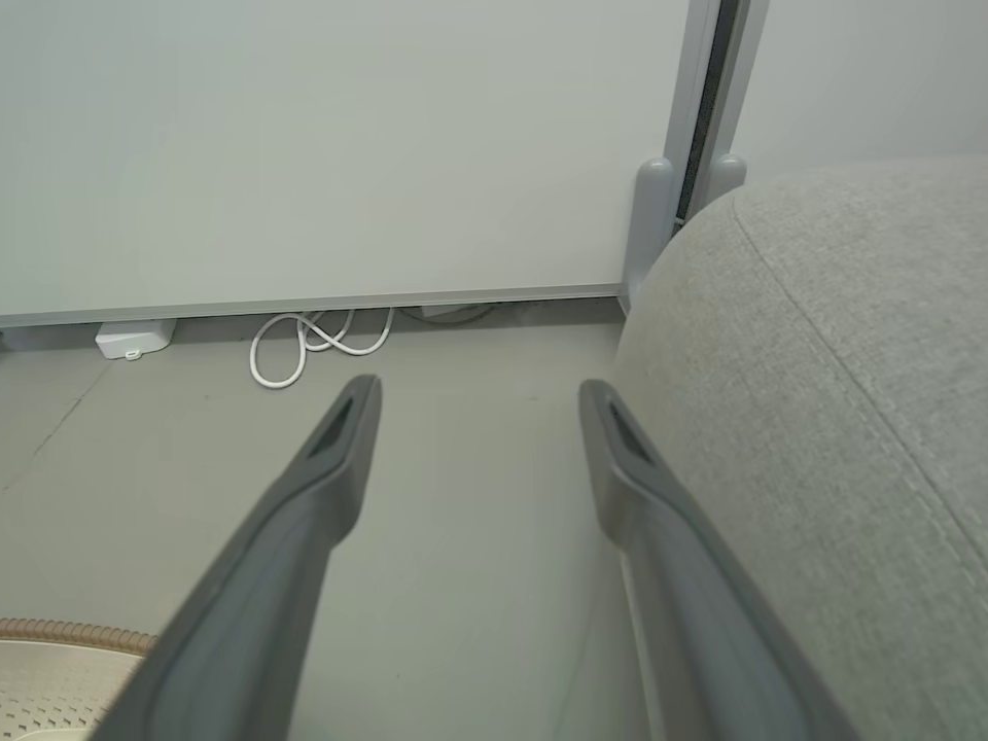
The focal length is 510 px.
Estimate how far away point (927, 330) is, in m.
0.161
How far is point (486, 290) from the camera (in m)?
0.670
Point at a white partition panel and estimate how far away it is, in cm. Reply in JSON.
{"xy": [293, 144], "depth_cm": 53.6}
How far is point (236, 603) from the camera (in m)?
0.061
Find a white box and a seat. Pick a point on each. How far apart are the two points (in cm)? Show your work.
White box: pixel (134, 338), depth ≈ 71.8 cm
Seat: pixel (909, 360), depth ≈ 15.6 cm
Gap across the image ≈ 64.6 cm
Depth gap = 71.8 − 15.6 = 56.2 cm
Distance = √(gap across the image² + depth gap²) = √(64.6² + 56.2²) = 85.6 cm
